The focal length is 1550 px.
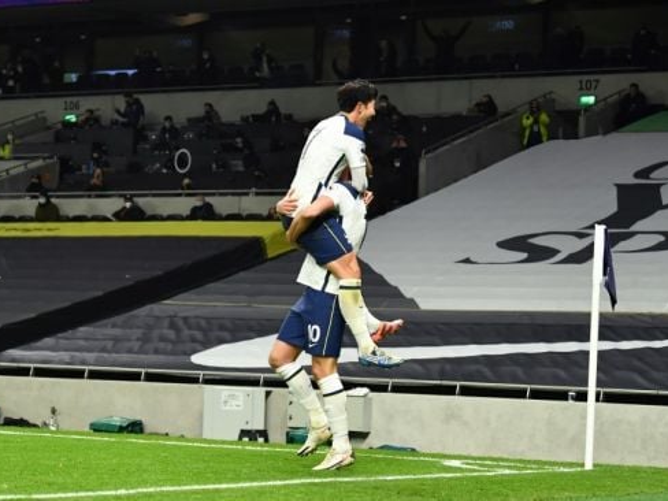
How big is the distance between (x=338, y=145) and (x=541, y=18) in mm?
28974

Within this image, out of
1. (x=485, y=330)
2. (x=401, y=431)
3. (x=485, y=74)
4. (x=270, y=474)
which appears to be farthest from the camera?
(x=485, y=74)

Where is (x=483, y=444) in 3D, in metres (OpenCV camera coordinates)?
(1.43, 1.84, 14.77)

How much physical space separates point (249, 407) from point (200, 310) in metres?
5.32

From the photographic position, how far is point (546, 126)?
100 ft

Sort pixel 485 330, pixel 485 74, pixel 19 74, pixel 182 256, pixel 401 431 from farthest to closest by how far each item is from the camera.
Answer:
pixel 19 74
pixel 485 74
pixel 182 256
pixel 485 330
pixel 401 431

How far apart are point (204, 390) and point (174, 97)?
21764 millimetres

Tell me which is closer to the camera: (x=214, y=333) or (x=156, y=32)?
(x=214, y=333)

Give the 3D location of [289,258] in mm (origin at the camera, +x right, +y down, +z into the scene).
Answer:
(-697, 118, 24333)

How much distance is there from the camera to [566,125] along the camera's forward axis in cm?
3160

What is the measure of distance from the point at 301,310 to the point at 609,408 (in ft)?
20.8

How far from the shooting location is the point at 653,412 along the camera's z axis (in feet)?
46.2

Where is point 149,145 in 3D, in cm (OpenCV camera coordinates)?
(-399, -227, 3365)

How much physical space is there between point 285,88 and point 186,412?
66.4 ft

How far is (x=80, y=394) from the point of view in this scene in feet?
55.8

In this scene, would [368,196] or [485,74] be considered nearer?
[368,196]

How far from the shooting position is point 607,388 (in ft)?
51.5

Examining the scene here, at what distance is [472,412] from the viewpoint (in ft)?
49.3

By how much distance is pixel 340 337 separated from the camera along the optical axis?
8656mm

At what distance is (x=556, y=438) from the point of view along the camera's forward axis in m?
14.5

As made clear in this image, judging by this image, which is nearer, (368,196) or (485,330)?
(368,196)

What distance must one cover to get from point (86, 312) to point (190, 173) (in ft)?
33.0

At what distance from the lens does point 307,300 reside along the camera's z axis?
8.63m
